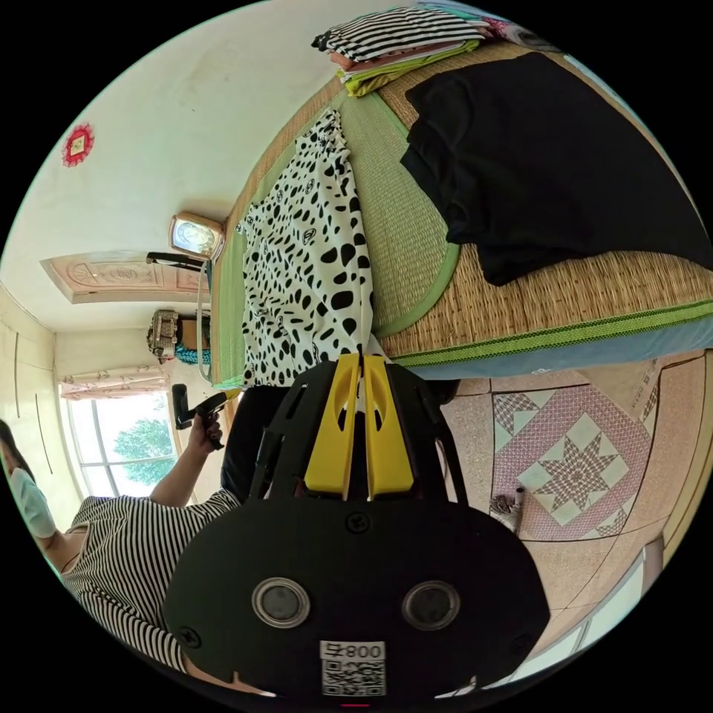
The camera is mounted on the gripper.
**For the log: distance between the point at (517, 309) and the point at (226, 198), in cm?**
123.3 centimetres

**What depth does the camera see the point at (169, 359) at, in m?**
2.096 metres from the camera.

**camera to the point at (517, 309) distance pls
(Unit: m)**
I'd estimate 0.124 metres.

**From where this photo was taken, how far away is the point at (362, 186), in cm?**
Depth: 22.4 centimetres.

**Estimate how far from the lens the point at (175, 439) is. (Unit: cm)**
It's about 212.8 centimetres away.

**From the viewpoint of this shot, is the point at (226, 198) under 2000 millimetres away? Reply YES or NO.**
YES.

